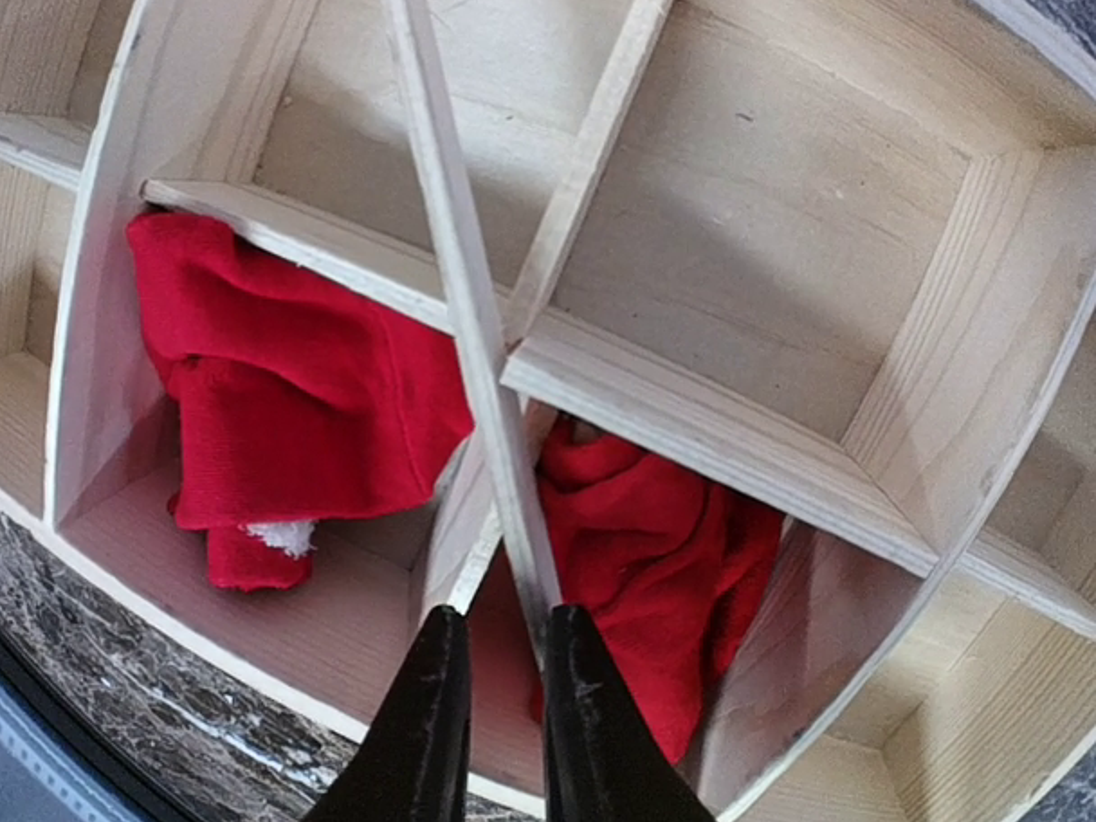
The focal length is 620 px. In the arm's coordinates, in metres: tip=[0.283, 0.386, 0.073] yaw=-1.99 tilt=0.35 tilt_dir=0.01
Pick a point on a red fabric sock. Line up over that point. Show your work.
Red fabric sock: at (666, 550)
Going straight down, the gripper lands at: (520, 579)
Offset right in the picture ≈ 0.024 m
Offset up in the picture ≈ -0.001 m
Picture right, in the arm's axes = (cos(yaw), sin(yaw)) = (cos(-1.99), sin(-1.99)) = (-0.407, -0.913)
Picture up, in the arm's axes = (-sin(yaw), cos(yaw)) = (0.913, -0.407)
Move = offset right * picture right + offset up * picture up = 0.024 * (-0.407, -0.913) + (-0.001) * (0.913, -0.407) = (-0.011, -0.022) m
Goal = tip + move = (0.283, 0.386) + (-0.011, -0.022) = (0.272, 0.364) m
Distance to move = sqrt((-0.011)^2 + (-0.022)^2) = 0.025 m
Lined up to begin with (within 0.02 m)? 0.025 >= 0.02, so no
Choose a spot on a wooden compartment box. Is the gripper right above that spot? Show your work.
Wooden compartment box: at (758, 217)
Going straight down, the gripper lands at: (520, 579)
Offset right in the picture ≈ 0.042 m
Offset up in the picture ≈ 0.055 m
Picture right, in the arm's axes = (cos(yaw), sin(yaw)) = (cos(-1.99), sin(-1.99)) = (-0.407, -0.913)
Picture up, in the arm's axes = (-sin(yaw), cos(yaw)) = (0.913, -0.407)
Move = offset right * picture right + offset up * picture up = 0.042 * (-0.407, -0.913) + 0.055 * (0.913, -0.407) = (0.033, -0.061) m
Goal = tip + move = (0.283, 0.386) + (0.033, -0.061) = (0.316, 0.325) m
Distance to move = sqrt(0.033^2 + (-0.061)^2) = 0.069 m
Lined up (within 0.02 m)? 0.069 >= 0.02, so no
